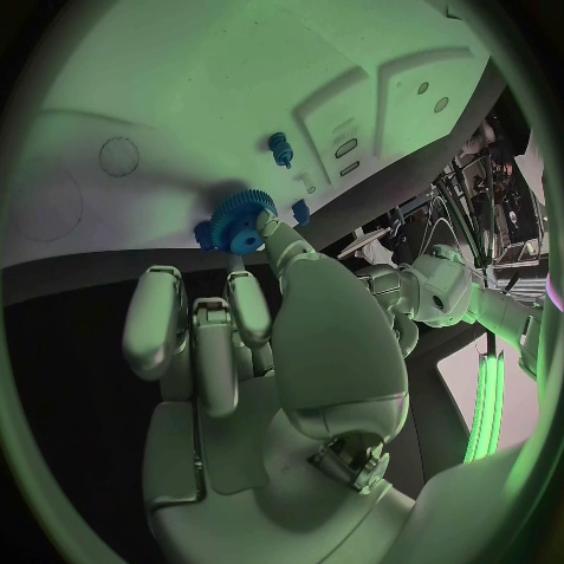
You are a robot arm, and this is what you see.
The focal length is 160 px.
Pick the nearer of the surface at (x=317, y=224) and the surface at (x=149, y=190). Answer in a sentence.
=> Of the surface at (x=317, y=224) and the surface at (x=149, y=190), the lower depth value goes to the surface at (x=149, y=190).
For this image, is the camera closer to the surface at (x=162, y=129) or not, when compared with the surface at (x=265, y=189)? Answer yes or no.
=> Yes
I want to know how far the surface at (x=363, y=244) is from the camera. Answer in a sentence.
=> The distance from the camera to the surface at (x=363, y=244) is 141.5 cm.
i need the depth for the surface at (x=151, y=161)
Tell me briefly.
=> The surface at (x=151, y=161) sits 6.3 cm from the camera.
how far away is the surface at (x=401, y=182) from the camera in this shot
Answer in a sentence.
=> In this image, the depth of the surface at (x=401, y=182) is roughly 27.1 cm.
